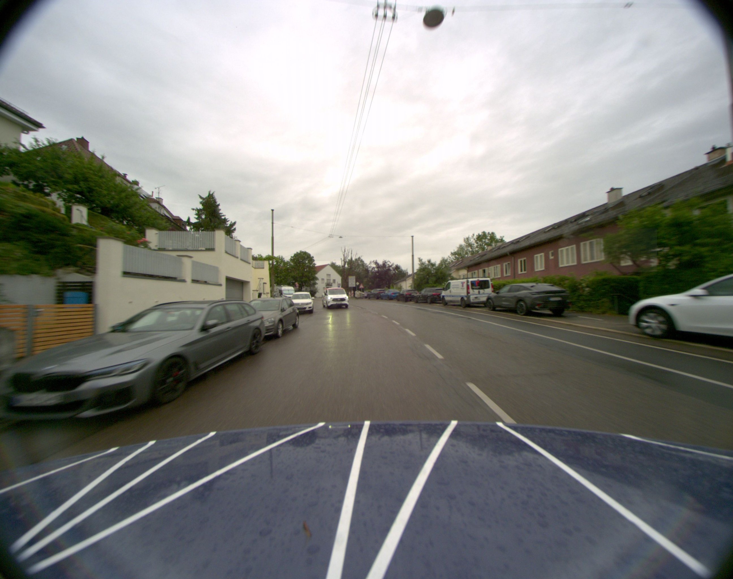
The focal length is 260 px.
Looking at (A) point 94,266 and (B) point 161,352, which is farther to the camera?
(A) point 94,266

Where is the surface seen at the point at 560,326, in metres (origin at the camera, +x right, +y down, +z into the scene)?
(6.87, 1.20, 9.21)

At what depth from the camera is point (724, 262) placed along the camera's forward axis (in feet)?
24.8

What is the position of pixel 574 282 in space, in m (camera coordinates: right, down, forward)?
(10.34, -0.49, 12.90)

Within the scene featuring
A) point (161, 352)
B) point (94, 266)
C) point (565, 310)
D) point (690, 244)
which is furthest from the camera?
point (565, 310)

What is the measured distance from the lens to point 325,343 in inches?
334

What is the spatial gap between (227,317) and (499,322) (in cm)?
989

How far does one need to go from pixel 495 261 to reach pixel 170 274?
30.7 metres

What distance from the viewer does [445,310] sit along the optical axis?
657 inches

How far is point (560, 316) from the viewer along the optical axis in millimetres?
11238

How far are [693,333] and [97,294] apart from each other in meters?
14.4

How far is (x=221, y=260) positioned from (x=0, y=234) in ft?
23.4

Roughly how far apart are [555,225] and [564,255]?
5.11m

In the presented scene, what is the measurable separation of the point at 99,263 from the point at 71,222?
30.4ft

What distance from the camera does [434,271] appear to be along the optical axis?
32369 millimetres

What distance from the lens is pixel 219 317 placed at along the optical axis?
5.56 m

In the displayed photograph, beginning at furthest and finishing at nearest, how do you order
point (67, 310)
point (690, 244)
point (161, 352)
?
point (690, 244) → point (67, 310) → point (161, 352)

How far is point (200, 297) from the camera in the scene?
10946mm

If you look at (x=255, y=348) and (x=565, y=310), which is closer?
(x=255, y=348)

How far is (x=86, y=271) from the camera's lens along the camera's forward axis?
7.29 metres

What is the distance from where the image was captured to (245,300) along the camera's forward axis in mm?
17144

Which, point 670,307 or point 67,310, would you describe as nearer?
point 670,307

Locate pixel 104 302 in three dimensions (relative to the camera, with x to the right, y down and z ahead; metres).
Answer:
(-7.02, 0.26, 6.86)
